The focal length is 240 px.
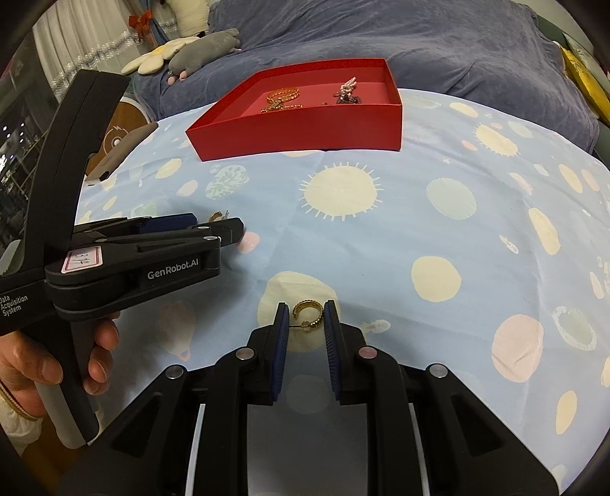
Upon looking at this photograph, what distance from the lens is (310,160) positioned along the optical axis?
0.718 feet

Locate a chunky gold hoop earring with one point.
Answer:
[310,314]

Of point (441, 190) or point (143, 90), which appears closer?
point (441, 190)

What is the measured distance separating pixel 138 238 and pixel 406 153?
22.6 cm

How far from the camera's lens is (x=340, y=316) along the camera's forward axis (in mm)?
132

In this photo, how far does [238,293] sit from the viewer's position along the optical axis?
15.3 centimetres

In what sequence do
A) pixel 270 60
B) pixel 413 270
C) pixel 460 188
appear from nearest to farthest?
pixel 413 270 < pixel 460 188 < pixel 270 60

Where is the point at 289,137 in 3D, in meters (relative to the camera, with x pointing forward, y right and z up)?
(0.219, -0.016, 0.111)

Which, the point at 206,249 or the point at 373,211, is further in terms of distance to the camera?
the point at 373,211

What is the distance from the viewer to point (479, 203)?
0.508 feet

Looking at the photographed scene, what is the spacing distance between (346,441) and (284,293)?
9.8 centimetres

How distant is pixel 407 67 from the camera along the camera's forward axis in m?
0.531

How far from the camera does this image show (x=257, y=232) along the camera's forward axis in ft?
0.592

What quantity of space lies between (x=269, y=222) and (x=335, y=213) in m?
0.052

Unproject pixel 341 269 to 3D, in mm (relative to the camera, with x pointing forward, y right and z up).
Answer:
(150, 23, -14)

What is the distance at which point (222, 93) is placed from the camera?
78.8cm

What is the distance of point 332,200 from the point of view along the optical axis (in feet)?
0.607

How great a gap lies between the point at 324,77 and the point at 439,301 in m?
0.404
